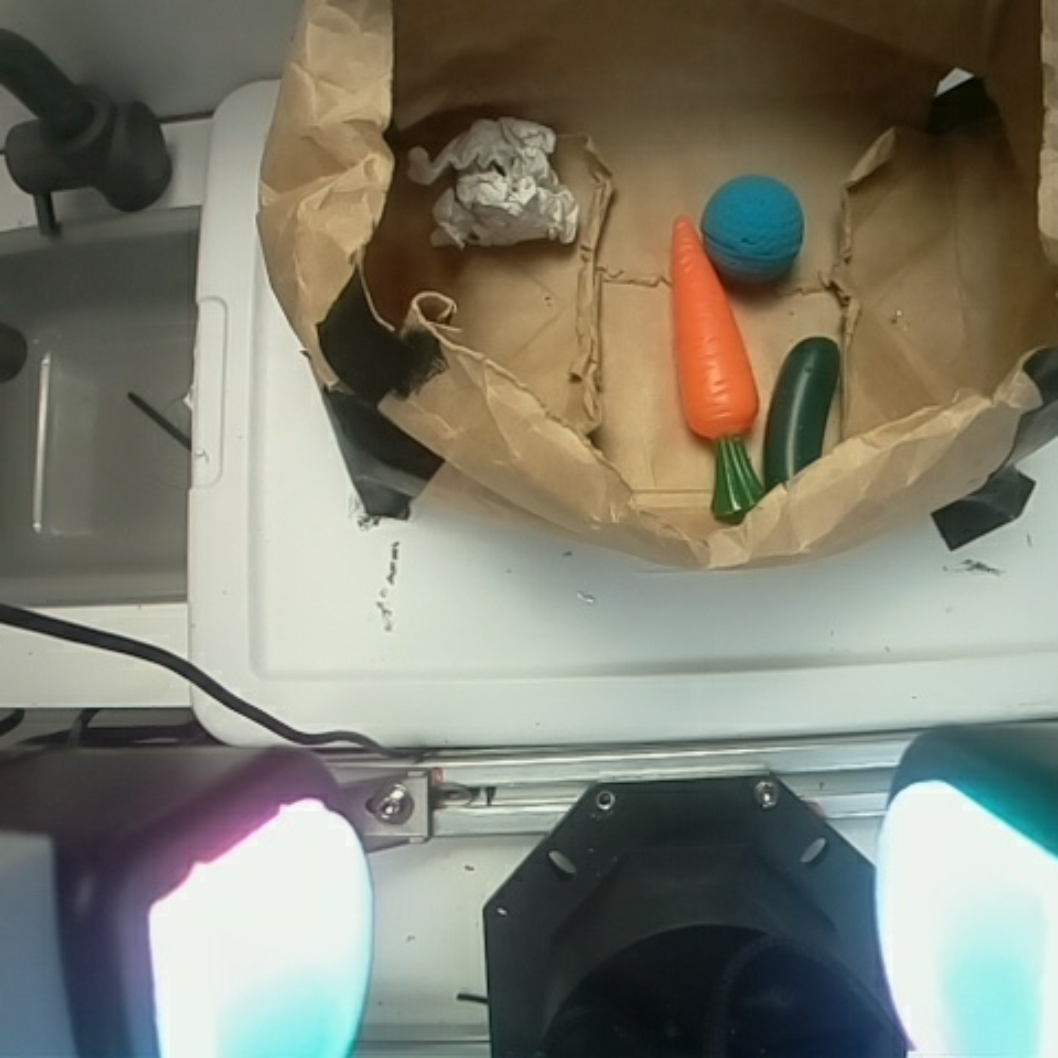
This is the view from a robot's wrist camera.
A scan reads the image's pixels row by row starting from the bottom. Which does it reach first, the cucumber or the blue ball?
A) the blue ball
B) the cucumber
B) the cucumber
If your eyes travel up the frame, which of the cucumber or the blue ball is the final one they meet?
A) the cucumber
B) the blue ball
B) the blue ball
